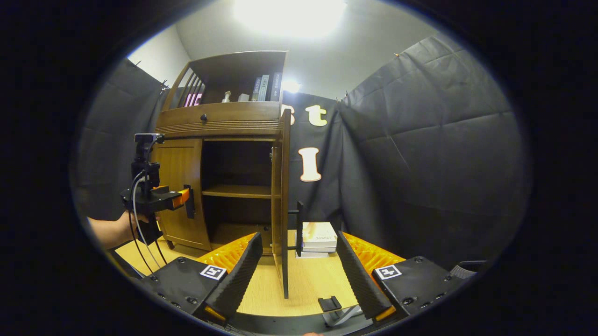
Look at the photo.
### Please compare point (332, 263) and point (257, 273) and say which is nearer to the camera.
Going with point (257, 273).

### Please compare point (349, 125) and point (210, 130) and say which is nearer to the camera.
Going with point (210, 130).

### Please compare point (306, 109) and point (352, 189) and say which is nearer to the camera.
Going with point (352, 189).

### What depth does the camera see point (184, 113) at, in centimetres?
Close to 44.0 cm.

